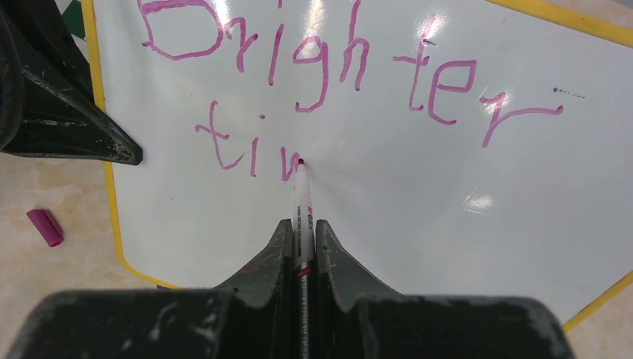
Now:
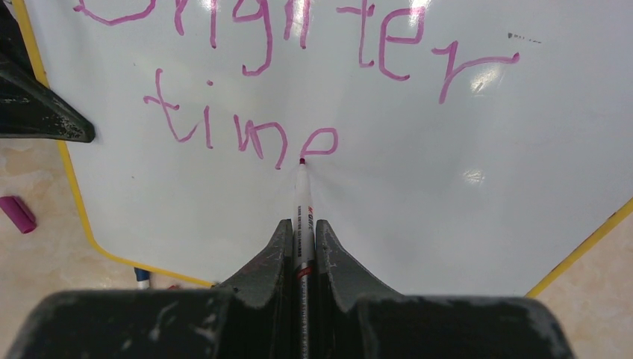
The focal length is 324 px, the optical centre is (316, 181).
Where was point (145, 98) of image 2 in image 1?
[197, 127]
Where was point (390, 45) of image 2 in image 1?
[441, 93]
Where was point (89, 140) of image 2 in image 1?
[136, 163]
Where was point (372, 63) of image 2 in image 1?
[421, 107]
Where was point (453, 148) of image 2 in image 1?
[491, 188]
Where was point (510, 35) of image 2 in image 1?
[556, 89]
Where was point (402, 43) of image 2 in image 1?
[452, 91]
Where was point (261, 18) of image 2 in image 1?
[320, 61]
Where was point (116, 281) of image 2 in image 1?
hidden
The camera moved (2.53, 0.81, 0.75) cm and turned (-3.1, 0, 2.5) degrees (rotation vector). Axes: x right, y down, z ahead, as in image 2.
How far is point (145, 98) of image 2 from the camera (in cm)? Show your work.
In image 1: (197, 127)
Lens distortion: small
Corrected for the turn = (197, 127) rotated by (3.1, 0, -2.5) degrees = (193, 114)
Shift in x = 193 − 145 = 48 px
Pixels from centre = 193 − 316 = -123 px
Depth = (focal length × move right − pixels from centre × move ahead) / shift = (324 × 2.53 − (-123) × 0.75) / 48 = (819.72 − (-92.25)) / 48 = 911.97 / 48 = 19.0 cm
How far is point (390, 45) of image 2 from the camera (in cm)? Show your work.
In image 1: (441, 93)
Lens distortion: small
Corrected for the turn = (441, 93) rotated by (3.1, 0, -2.5) degrees = (439, 68)
Shift in x = 439 − 390 = 49 px
Pixels from centre = 439 − 316 = 123 px
Depth = (focal length × move right − pixels from centre × move ahead) / shift = (324 × 2.53 − 123 × 0.75) / 49 = (819.72 − 92.25) / 49 = 727.47 / 49 = 14.8 cm
